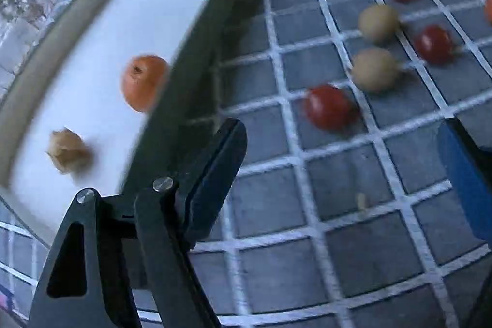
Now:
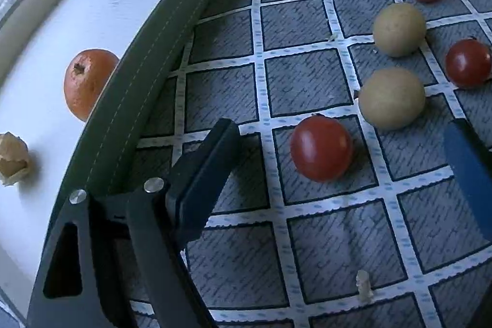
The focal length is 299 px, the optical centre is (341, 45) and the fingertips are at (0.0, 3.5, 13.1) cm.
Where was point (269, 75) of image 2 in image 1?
[284, 63]
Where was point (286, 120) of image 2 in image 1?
[299, 92]
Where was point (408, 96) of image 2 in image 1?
[385, 68]
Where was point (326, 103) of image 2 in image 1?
[328, 78]
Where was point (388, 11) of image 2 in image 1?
[369, 11]
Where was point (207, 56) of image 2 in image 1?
[234, 54]
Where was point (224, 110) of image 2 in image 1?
[251, 90]
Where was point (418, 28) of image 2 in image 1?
[393, 22]
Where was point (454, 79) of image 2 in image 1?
[423, 56]
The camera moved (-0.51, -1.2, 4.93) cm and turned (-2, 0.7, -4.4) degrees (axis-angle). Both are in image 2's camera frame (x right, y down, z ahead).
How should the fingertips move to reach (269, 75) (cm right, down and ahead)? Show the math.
Same point in image 1: (284, 63)
Lens distortion: small
Corrected for the turn = (284, 63) rotated by (2, -0.7, 4.4) degrees = (279, 48)
Parallax in y = 48 - 75 = -27 px
Pixels from centre = 48 - 45 = 3 px
Depth = (focal length × move down - pixels from centre × move ahead) / parallax = (299 × (-1.2) - 3 × 4.93) / (-27) = (-358.8 - 14.79) / (-27) = -373.59 / (-27) = 13.8 cm
Right of the camera = (x - centre x) × depth / focal length = (269 - 341) × 13.8 / 299 = -3.3 cm
Down from the camera = (y - centre y) × depth / focal length = (75 - 45) × 13.8 / 299 = 1.4 cm
Offset = (right, down, depth) - fingertips = (-3.3, 1.4, 13.8) - (0.0, 3.5, 13.1) = (-3.3, -2.1, 0.7) cm
Between the fingers? maybe
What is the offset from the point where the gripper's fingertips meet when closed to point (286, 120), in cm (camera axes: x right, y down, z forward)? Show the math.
Same point in image 1: (299, 92)
Lens distortion: small
Corrected for the turn = (299, 92) rotated by (2, -0.7, 4.4) degrees = (292, 78)
Parallax in y = 78 - 120 = -42 px
Pixels from centre = 78 - 45 = 33 px
Depth = (focal length × move down - pixels from centre × move ahead) / parallax = (299 × (-1.2) - 33 × 4.93) / (-42) = (-358.8 - 162.69) / (-42) = -521.49 / (-42) = 12.4 cm
Right of the camera ≈ -2.4 cm
Down from the camera ≈ 3.3 cm
Offset = (right, down, depth) - fingertips = (-2.4, 3.3, 12.4) - (0.0, 3.5, 13.1) = (-2.4, -0.2, -0.7) cm
Between the fingers? maybe
